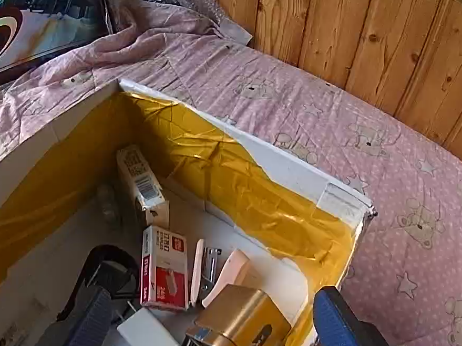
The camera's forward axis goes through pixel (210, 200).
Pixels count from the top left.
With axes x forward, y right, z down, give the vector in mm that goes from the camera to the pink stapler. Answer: (254, 11, 57)
